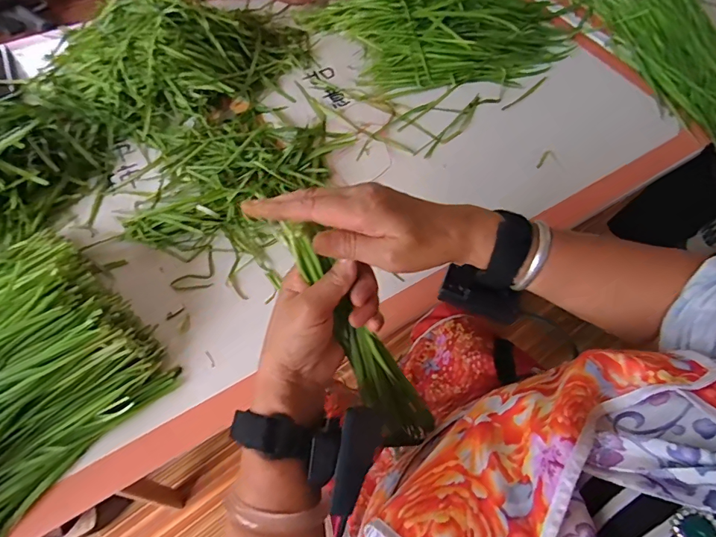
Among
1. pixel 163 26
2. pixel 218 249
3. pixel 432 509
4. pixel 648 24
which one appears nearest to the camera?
pixel 432 509

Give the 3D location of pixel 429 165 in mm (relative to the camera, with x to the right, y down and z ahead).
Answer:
(104, -146, 585)

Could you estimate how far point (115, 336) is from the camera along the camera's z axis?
0.42 metres

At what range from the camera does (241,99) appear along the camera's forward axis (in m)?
0.66

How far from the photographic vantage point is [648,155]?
2.218 feet

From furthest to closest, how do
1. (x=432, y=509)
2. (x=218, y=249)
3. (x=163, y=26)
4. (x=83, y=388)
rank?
(x=163, y=26), (x=218, y=249), (x=83, y=388), (x=432, y=509)

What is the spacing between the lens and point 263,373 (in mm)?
314

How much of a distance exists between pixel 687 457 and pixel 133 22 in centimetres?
77.8

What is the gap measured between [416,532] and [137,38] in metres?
0.69

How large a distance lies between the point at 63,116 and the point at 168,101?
161mm

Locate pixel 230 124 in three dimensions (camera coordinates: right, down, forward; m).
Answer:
(-0.181, -0.209, 0.623)

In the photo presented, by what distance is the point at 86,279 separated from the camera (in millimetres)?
432

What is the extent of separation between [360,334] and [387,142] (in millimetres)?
353

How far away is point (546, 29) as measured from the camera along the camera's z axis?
73.3 cm

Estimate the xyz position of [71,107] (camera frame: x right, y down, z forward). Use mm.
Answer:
(-421, -240, 660)

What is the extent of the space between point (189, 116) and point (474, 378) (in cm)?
57.5

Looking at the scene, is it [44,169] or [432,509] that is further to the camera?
[44,169]

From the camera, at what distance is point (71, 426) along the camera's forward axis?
1.341ft

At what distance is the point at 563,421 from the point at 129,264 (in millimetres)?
493

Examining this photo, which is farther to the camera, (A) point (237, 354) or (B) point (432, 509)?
(A) point (237, 354)

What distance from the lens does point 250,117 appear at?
2.073ft

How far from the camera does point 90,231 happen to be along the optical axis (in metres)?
0.56

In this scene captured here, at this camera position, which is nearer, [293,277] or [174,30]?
[293,277]
